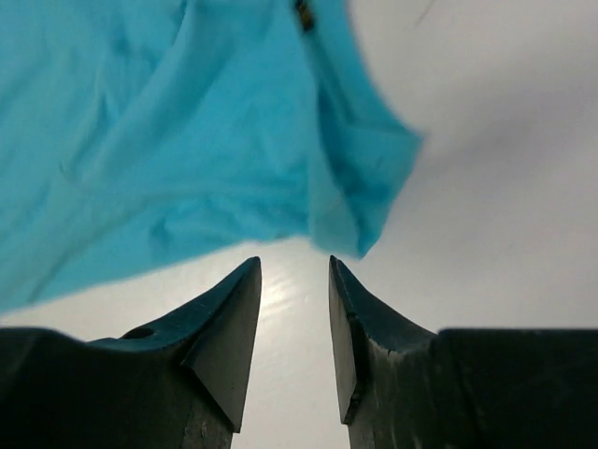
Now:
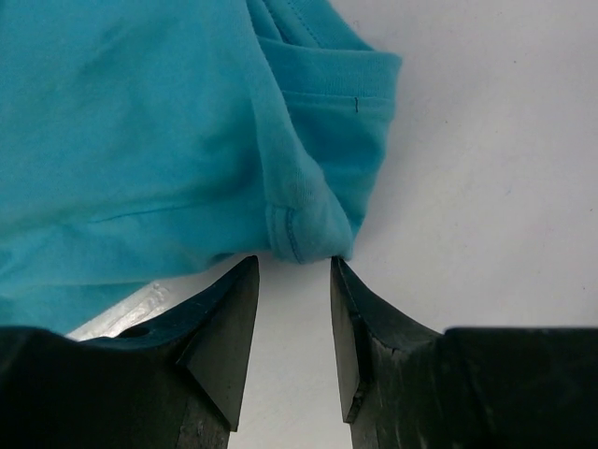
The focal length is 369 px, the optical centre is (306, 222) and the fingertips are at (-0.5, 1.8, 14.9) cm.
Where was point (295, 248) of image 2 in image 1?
[326, 243]
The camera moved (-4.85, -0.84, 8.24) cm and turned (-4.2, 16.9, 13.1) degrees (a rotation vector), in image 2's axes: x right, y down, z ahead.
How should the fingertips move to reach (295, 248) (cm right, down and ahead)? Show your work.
Same point in image 1: (326, 243)
Lens distortion: small
Without the rotation = (326, 243) rotated by (4.2, -16.9, -13.1) degrees = (218, 224)
Shift in x = 218 - 295 = -77 px
Pixels from centre = 218 - 306 = -88 px
Depth = (focal length * move right - pixels from centre * move ahead) / shift = (369 * (-4.85) - (-88) * 8.24) / (-77) = (-1789.65 - (-725.12)) / (-77) = -1064.53 / (-77) = 13.8 cm
Right of the camera = (x - centre x) * depth / focal length = (295 - 306) * 13.8 / 369 = -0.4 cm
Down from the camera = (y - centre y) * depth / focal length = (248 - 222) * 13.8 / 369 = 1.0 cm
From the fingertips = (right, down, depth) - fingertips = (-0.4, 1.0, 13.8) - (-0.5, 1.8, 14.9) = (0.1, -0.8, -1.1) cm
Would closing now pinch that exact spot? maybe
